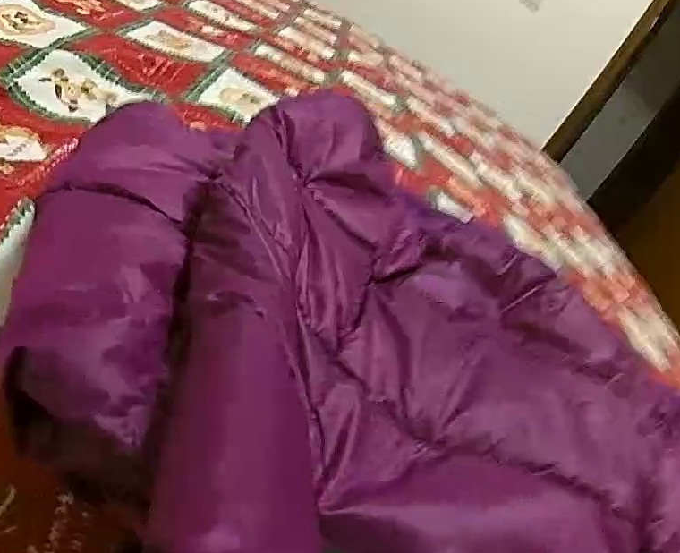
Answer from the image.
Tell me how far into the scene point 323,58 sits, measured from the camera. About 65.5 cm
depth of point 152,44 About 40.0 cm
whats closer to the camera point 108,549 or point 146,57 Point 108,549
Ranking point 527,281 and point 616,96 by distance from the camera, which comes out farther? Point 616,96
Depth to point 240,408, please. About 9.0 cm
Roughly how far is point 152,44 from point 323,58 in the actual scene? About 29.7 cm
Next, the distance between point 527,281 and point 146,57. About 29.6 cm
